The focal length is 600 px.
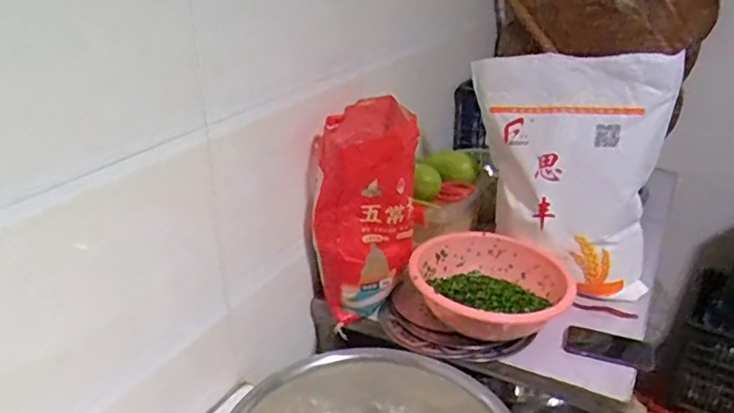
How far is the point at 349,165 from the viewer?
1040mm

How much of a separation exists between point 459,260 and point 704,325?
35.06 inches

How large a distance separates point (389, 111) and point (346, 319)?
410mm

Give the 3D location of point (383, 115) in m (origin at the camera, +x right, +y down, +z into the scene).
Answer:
(0.032, -0.176, 1.166)

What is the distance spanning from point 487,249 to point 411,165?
10.40 inches

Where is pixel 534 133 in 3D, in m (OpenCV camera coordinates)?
(0.329, -0.142, 1.175)

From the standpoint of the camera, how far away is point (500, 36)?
6.631 ft

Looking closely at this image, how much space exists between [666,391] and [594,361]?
0.865 meters

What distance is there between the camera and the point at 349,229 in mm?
1121

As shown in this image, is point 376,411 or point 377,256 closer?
point 376,411

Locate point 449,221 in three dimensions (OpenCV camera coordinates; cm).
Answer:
(17.9, 3.2, 130.4)

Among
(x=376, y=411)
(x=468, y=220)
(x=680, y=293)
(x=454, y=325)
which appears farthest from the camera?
(x=680, y=293)

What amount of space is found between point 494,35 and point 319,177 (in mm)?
1200

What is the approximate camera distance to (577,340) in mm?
1143

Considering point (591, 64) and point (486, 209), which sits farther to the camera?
point (486, 209)

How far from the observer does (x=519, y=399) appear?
1423mm

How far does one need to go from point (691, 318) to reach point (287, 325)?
3.785ft

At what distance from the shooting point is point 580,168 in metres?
1.144

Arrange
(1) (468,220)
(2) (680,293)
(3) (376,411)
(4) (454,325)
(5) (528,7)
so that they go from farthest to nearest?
1. (5) (528,7)
2. (2) (680,293)
3. (1) (468,220)
4. (4) (454,325)
5. (3) (376,411)

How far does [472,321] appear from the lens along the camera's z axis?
1.017 metres

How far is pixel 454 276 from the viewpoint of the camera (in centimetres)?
123.9

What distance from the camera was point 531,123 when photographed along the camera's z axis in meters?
1.188
